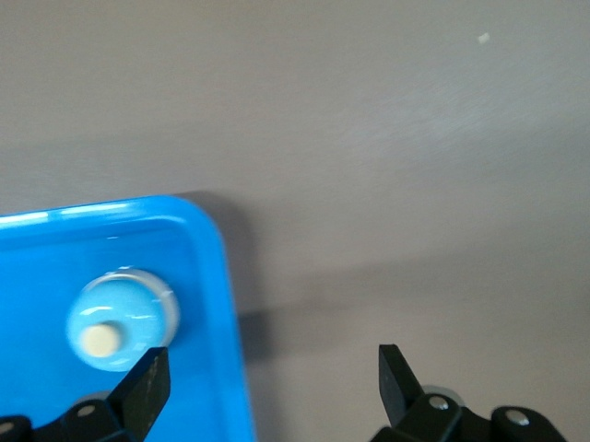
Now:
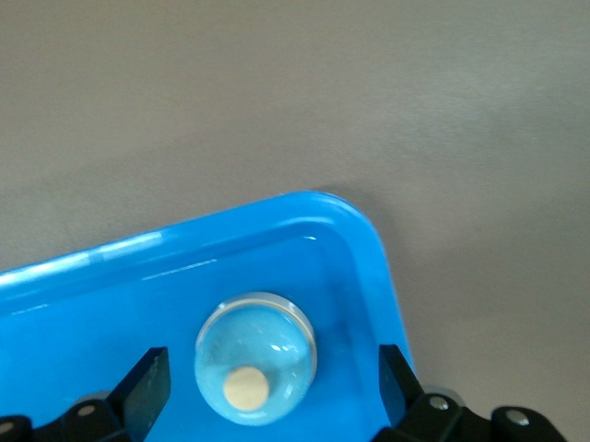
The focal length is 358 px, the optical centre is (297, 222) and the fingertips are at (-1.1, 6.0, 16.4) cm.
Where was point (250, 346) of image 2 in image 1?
[113, 309]
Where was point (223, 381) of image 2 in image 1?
[84, 331]
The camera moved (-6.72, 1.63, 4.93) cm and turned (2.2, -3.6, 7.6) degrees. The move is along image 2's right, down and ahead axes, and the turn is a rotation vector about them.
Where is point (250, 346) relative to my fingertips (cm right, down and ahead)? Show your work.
Match in image 1: (113, 309)
Lens distortion: small
Corrected for the turn = (113, 309) rotated by (-2.2, 3.6, -7.6) degrees = (152, 343)
Disparity in x = 152 - 250 = -98 px
Pixels from centre = 152 - 297 = -145 px
Depth = (focal length × move right - pixels from centre × move ahead) / disparity = (358 × (-6.72) - (-145) × 4.93) / (-98) = (-2405.76 - (-714.85)) / (-98) = -1690.91 / (-98) = 17.3 cm
Right of the camera = (x - centre x) × depth / focal length = (250 - 297) × 17.3 / 358 = -2.3 cm
Down from the camera = (y - centre y) × depth / focal length = (346 - 222) × 17.3 / 358 = 6.0 cm
From the fingertips = (right, down, depth) - fingertips = (-2.3, 6.0, 17.3) - (-1.1, 6.0, 16.4) = (-1.2, 0.0, 0.9) cm
Between the fingers? maybe
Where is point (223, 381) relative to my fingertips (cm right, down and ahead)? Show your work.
Match in image 1: (84, 331)
Lens distortion: small
Corrected for the turn = (84, 331) rotated by (-2.2, 3.6, -7.6) degrees = (127, 368)
Disparity in x = 127 - 223 = -96 px
Pixels from centre = 127 - 297 = -170 px
Depth = (focal length × move right - pixels from centre × move ahead) / disparity = (358 × (-6.72) - (-170) × 4.93) / (-96) = (-2405.76 - (-838.1)) / (-96) = -1567.66 / (-96) = 16.3 cm
Right of the camera = (x - centre x) × depth / focal length = (223 - 297) × 16.3 / 358 = -3.4 cm
Down from the camera = (y - centre y) × depth / focal length = (381 - 222) × 16.3 / 358 = 7.2 cm
From the fingertips = (right, down, depth) - fingertips = (-3.4, 7.2, 16.3) - (-1.1, 6.0, 16.4) = (-2.3, 1.2, -0.1) cm
Between the fingers? maybe
